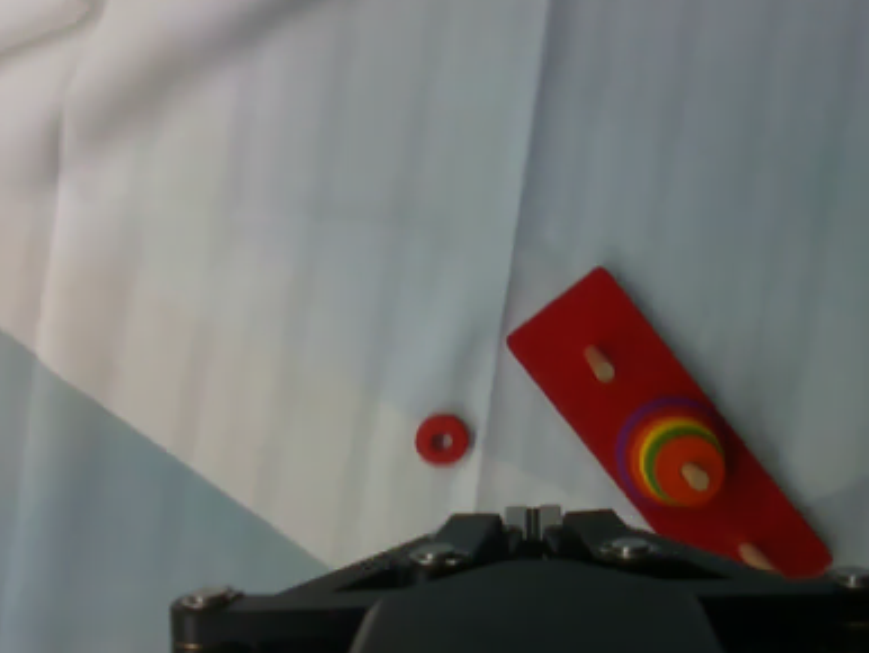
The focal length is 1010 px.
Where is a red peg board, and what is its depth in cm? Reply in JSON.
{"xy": [593, 318], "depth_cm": 46.8}
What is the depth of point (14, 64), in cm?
46.2
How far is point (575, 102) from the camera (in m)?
0.480
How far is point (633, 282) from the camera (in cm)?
48.0
